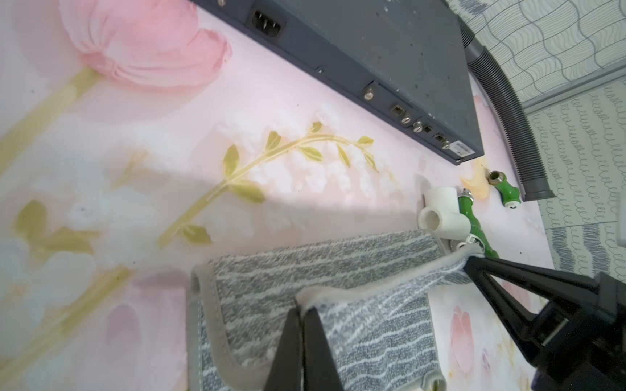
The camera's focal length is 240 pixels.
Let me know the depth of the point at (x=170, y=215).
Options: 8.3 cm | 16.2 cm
16.2 cm
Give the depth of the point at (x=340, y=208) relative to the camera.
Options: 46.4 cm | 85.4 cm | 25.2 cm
25.2 cm
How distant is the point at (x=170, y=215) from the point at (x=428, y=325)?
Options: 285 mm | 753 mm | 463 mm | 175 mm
285 mm
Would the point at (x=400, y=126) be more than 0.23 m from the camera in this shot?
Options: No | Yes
Yes
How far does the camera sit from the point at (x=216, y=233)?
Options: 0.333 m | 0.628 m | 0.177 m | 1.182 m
0.177 m
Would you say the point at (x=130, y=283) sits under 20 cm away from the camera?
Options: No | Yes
Yes
